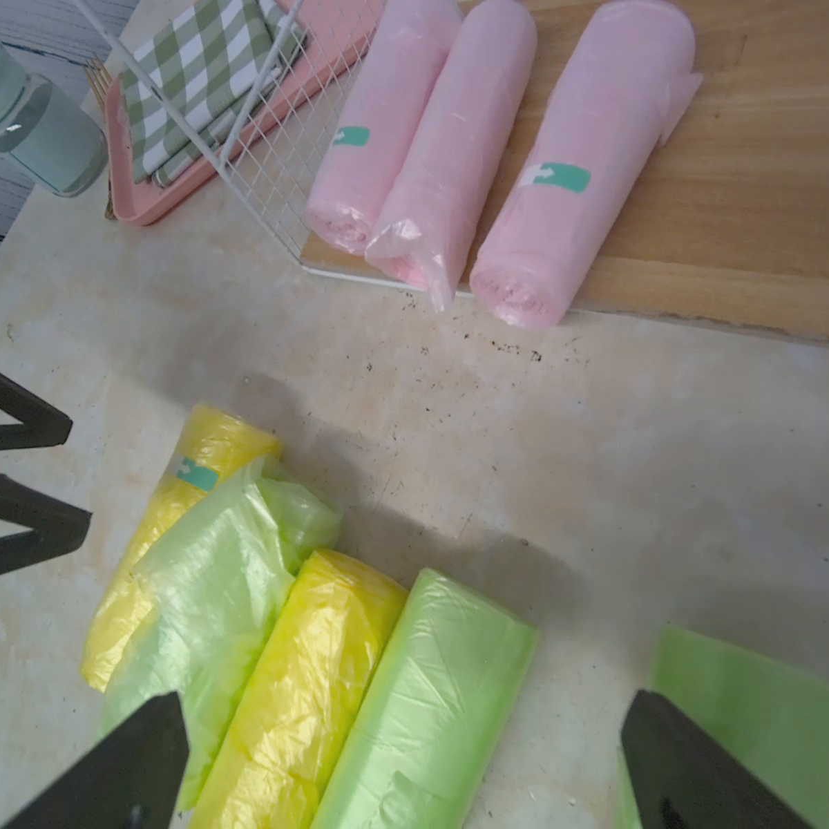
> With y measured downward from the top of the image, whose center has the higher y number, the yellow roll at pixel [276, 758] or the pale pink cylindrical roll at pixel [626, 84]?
The yellow roll.
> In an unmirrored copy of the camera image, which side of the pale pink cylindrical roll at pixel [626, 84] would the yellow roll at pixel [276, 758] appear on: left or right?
Left.
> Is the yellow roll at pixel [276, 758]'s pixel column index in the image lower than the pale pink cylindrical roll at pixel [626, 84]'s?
Yes.
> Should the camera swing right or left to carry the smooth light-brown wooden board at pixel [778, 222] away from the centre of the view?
Left.
